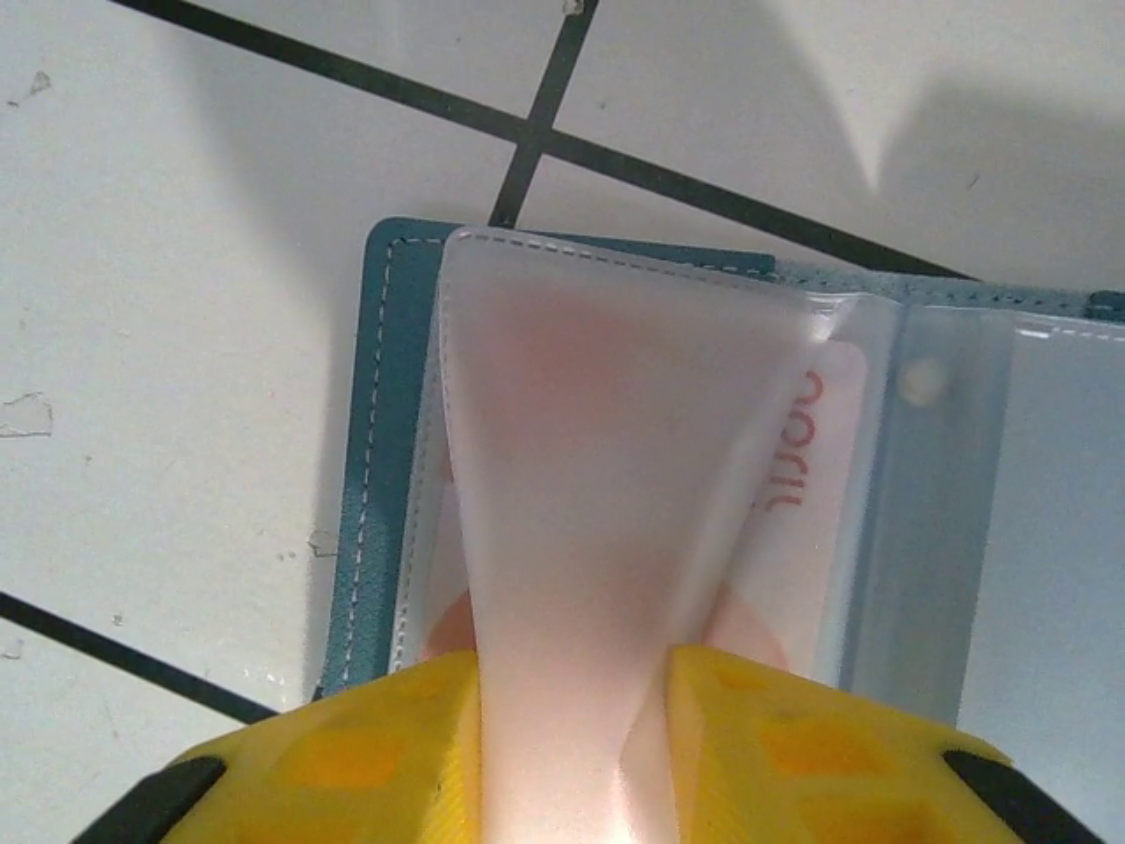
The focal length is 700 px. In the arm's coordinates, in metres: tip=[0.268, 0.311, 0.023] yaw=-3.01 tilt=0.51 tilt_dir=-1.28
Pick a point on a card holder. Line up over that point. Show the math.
Card holder: at (373, 528)
Where the gripper would land: (579, 677)
Gap right in the image ~ -0.031 m
Gap up in the image ~ 0.020 m
Image right, in the arm's axes = (cos(yaw), sin(yaw)) = (cos(-3.01), sin(-3.01)) = (-0.991, -0.131)
Image up, in the arm's axes = (-sin(yaw), cos(yaw)) = (0.131, -0.991)
Move = gap right * image right + gap up * image up = -0.031 * (-0.991, -0.131) + 0.020 * (0.131, -0.991) = (0.033, -0.016) m
Goal = tip + move = (0.268, 0.311) + (0.033, -0.016) = (0.301, 0.295) m
Length of the move = sqrt(0.033**2 + (-0.016)**2) = 0.037 m
Already lined up (within 0.02 m)? 0.037 >= 0.02, so no
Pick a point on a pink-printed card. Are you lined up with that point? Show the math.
Pink-printed card: at (830, 440)
Where the gripper would land: (579, 677)
Gap right in the image ~ 0.035 m
Gap up in the image ~ 0.032 m
Image right, in the arm's axes = (cos(yaw), sin(yaw)) = (cos(-3.01), sin(-3.01)) = (-0.991, -0.131)
Image up, in the arm's axes = (-sin(yaw), cos(yaw)) = (0.131, -0.991)
Move = gap right * image right + gap up * image up = 0.035 * (-0.991, -0.131) + 0.032 * (0.131, -0.991) = (-0.030, -0.036) m
Goal = tip + move = (0.268, 0.311) + (-0.030, -0.036) = (0.238, 0.275) m
Length of the move = sqrt((-0.030)**2 + (-0.036)**2) = 0.047 m
Lined up (within 0.02 m)? 0.047 >= 0.02, so no
